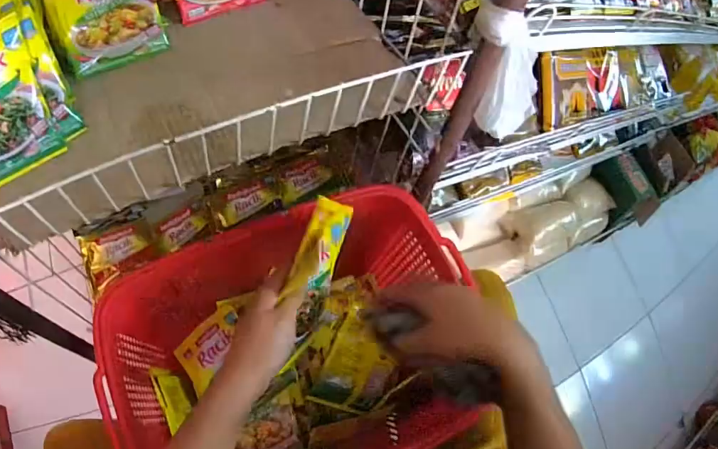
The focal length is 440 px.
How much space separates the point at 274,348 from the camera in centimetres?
35.0

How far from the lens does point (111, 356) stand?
385mm

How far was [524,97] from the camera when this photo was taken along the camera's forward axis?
0.371 m

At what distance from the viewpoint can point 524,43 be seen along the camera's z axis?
0.333 metres

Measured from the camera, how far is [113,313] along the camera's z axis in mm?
403

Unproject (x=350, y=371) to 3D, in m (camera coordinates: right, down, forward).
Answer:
(-0.007, 0.190, 0.553)

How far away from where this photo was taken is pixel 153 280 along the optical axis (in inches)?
17.53

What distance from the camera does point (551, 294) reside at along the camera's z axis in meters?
1.194

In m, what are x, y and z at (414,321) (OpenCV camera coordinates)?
(0.053, 0.087, 0.398)

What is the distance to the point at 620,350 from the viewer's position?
116.6 centimetres

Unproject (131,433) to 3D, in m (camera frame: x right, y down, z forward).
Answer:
(-0.228, 0.219, 0.371)

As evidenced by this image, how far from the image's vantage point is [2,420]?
75.1cm
